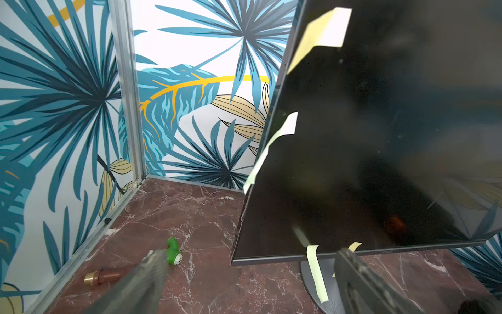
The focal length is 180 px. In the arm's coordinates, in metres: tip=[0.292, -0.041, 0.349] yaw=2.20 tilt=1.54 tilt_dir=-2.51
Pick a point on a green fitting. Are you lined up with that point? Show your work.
Green fitting: pixel (173, 254)
Spot straight below the gripper: below the picture
Error right in the picture ≈ -0.102 m
Error up in the picture ≈ 0.192 m
Picture right, in the arm's axes = (cos(yaw), sin(yaw)) = (cos(2.20), sin(2.20)) = (-0.589, 0.808)
Picture up, in the arm's axes = (-sin(yaw), cos(yaw)) = (-0.808, -0.589)
Move = error right × picture right + error up × picture up = -0.102 × (-0.589, 0.808) + 0.192 × (-0.808, -0.589) = (-0.095, -0.196) m
New position = tip + move = (0.292, -0.041) + (-0.095, -0.196) = (0.197, -0.237) m
Distance to move = √((-0.095)² + (-0.196)²) = 0.218 m
Lined up (within 0.02 m)? 0.218 ≥ 0.02, so no
